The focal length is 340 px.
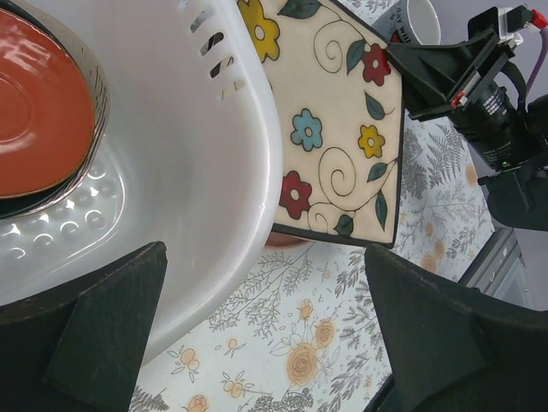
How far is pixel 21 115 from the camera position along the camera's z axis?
21.0 cm

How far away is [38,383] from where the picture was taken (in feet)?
0.219

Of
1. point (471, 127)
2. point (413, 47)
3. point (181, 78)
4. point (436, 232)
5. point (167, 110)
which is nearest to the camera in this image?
point (181, 78)

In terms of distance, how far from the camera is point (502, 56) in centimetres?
34.3

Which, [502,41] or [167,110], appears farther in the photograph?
[502,41]

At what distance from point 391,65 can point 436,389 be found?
33.3 cm

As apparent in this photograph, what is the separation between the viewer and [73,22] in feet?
0.761

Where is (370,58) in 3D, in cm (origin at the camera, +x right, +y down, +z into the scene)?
(9.4, -14.4, 33.2)

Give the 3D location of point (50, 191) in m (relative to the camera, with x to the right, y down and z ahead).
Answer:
(-0.142, -0.009, 0.211)

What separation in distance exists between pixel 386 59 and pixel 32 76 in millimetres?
306

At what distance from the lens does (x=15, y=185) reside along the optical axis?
0.653 feet

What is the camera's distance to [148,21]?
0.186 metres

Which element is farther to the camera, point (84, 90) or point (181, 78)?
point (84, 90)

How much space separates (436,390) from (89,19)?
10.76 inches

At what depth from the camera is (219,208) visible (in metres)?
0.177

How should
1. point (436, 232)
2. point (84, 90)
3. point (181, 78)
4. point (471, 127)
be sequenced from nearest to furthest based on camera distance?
point (181, 78) < point (84, 90) < point (471, 127) < point (436, 232)

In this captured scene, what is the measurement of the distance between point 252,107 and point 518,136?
34.4 cm

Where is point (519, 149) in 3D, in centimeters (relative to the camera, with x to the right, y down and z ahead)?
(27.0, -6.2, 37.4)

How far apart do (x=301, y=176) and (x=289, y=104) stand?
60 mm

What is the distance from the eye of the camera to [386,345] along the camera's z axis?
0.125m

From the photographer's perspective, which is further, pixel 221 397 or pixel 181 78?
pixel 221 397

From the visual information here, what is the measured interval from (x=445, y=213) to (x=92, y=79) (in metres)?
0.514

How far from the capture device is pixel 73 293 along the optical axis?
3.41 inches
